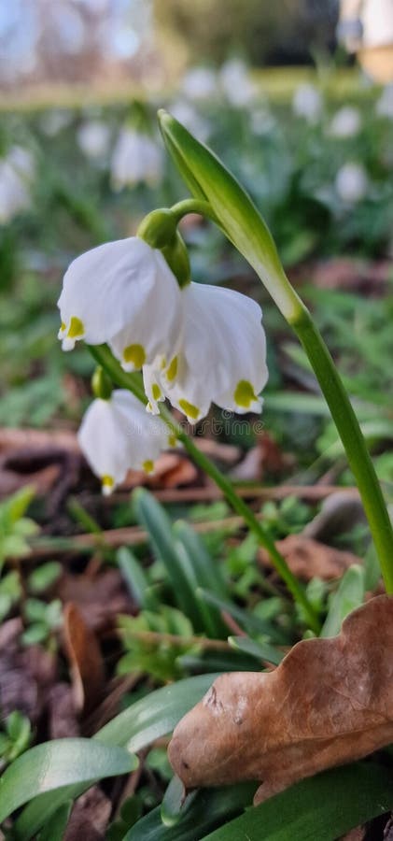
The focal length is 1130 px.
Say the depth of the green leaf at (170, 555).
Answer:
approximately 27.6 cm
Let me know the length of the green spathe bract.
Answer:
approximately 3.8 cm
The green spathe bract — how wide is it in reality?
Answer:
approximately 0.6 cm
I want to know how far the dry stick on ground at (141, 534) is from the camera.
Answer:
approximately 31.8 cm
The green flower stem at (214, 474) or the green spathe bract: which one is nearer the camera?
Answer:
the green spathe bract
